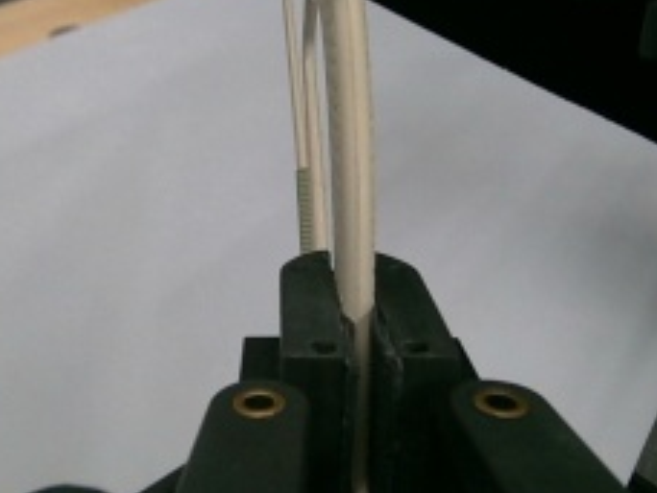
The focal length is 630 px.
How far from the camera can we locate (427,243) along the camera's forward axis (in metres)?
0.412

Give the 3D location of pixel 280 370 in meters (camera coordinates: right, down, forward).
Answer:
(-0.006, 0.016, 0.079)

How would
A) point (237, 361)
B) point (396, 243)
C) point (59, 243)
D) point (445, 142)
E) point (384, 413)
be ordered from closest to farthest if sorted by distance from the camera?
point (384, 413)
point (237, 361)
point (59, 243)
point (396, 243)
point (445, 142)

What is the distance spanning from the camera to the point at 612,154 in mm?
523

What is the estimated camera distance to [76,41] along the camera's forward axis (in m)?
0.486

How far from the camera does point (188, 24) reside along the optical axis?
1.754 ft

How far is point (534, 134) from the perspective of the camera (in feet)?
1.708

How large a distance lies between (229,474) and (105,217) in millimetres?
338

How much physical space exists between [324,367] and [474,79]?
0.524 metres

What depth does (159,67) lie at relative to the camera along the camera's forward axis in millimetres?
484

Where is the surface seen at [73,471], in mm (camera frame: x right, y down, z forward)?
(-114, 100, 267)

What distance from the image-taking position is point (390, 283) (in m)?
0.098

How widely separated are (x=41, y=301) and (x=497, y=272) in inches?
10.75

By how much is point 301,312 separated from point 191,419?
0.229 m

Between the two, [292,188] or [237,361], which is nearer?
[237,361]

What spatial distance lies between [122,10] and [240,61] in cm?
14.0

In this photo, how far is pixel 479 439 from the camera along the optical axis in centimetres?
6.7

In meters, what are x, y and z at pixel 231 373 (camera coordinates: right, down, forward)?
(-0.050, 0.065, 0.318)

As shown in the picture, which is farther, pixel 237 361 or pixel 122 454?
pixel 237 361

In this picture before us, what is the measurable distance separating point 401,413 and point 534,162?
1.469ft

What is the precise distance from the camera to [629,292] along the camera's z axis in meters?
0.417

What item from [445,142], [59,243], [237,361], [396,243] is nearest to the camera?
[237,361]

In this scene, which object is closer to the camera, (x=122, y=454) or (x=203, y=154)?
(x=122, y=454)
